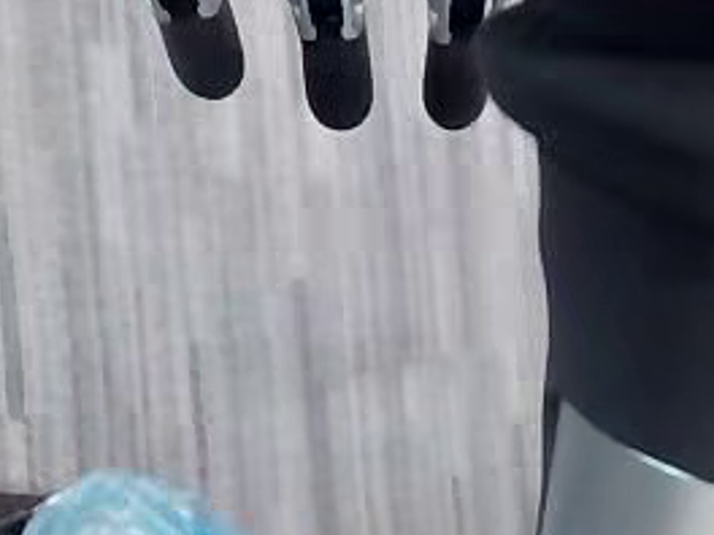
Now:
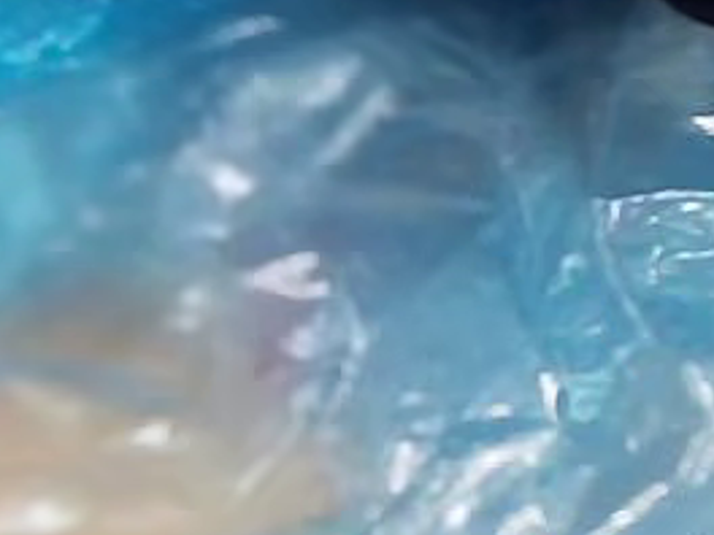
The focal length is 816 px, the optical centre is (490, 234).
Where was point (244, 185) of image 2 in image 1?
out of view
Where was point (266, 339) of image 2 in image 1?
out of view
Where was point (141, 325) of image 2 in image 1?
out of view
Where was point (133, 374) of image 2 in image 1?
out of view
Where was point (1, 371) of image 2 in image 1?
out of view
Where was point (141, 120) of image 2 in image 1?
out of view
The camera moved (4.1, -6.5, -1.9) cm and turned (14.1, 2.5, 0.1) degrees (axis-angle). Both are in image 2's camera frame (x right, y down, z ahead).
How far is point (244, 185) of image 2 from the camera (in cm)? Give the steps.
In image 1: out of view, so can't triangulate
Depth by eye ≈ 10.2 cm
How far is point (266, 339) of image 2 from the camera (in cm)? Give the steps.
In image 1: out of view, so can't triangulate
Depth by eye ≈ 10.4 cm
